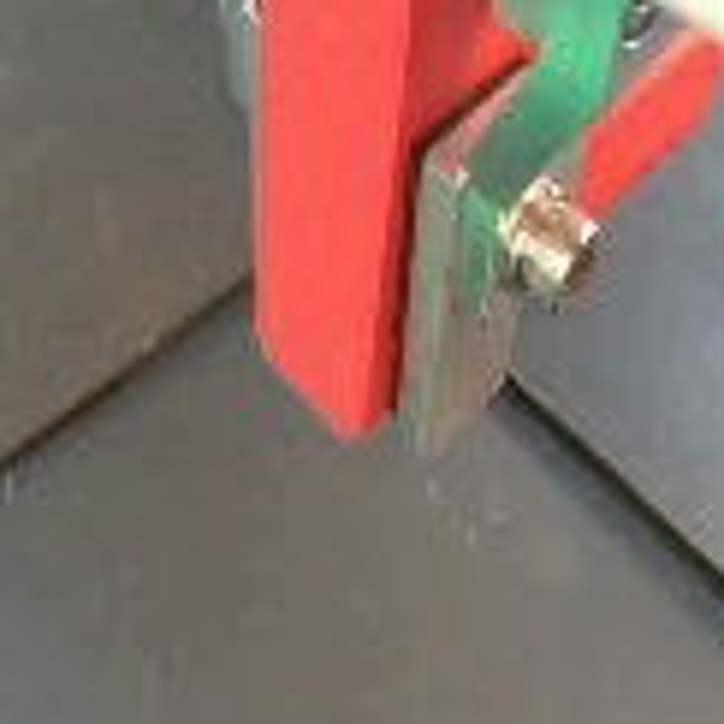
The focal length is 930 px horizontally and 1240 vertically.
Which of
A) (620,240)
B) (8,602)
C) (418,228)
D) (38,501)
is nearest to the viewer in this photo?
(418,228)

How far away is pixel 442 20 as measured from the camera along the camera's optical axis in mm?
115

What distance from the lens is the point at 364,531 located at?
0.351 metres

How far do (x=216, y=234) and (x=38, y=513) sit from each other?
0.117 metres

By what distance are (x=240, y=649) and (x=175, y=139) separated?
0.162 m

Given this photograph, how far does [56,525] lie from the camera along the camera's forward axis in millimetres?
336

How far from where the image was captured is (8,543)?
0.329 metres

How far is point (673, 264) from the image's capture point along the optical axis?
36.9cm

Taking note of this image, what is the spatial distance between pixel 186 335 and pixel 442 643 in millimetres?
148

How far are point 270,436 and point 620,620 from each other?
0.471ft

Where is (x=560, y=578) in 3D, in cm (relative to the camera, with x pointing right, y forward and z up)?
(7.5, 34.9, -6.2)

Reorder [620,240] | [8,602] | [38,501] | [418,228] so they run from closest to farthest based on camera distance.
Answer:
[418,228], [8,602], [38,501], [620,240]

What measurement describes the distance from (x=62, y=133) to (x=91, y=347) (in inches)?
2.42

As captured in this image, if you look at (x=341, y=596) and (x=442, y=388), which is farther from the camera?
(x=341, y=596)

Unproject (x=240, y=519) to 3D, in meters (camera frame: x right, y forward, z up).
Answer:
(-0.046, 0.347, -0.045)

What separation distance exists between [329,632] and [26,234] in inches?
6.24

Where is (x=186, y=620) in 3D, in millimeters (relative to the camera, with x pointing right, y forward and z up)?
(-62, 321, -69)

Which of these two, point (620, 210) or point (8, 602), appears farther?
point (620, 210)

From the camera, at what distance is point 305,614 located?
32.8 cm

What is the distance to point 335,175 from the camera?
4.87 inches

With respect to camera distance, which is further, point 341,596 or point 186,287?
point 186,287

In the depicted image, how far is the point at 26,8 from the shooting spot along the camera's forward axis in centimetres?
35.1

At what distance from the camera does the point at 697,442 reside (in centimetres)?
35.6
